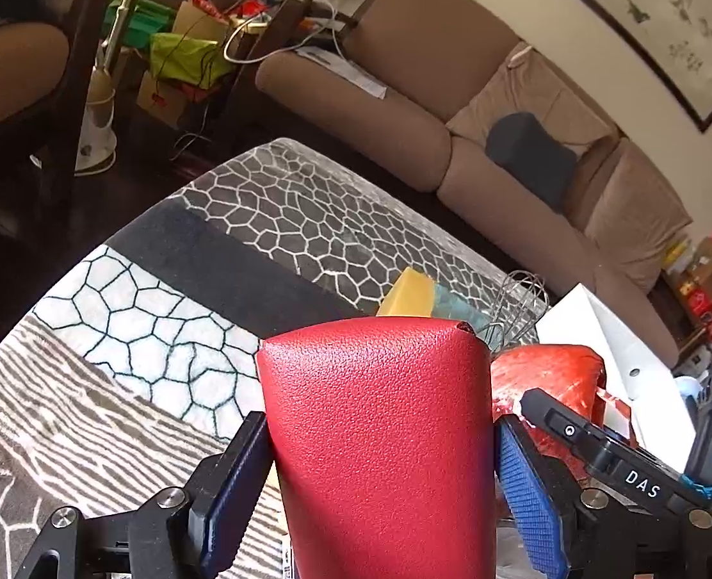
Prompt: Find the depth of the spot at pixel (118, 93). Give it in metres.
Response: It's roughly 1.150 metres from the lens.

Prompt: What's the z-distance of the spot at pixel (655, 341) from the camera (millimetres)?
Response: 1205 millimetres or so.

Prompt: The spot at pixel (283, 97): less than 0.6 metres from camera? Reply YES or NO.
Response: NO

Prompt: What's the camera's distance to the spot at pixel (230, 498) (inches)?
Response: Roughly 3.2 inches from the viewpoint.

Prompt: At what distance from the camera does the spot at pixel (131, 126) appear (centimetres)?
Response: Estimated at 110.8 centimetres.

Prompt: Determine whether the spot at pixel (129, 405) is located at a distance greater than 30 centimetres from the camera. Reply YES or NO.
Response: NO

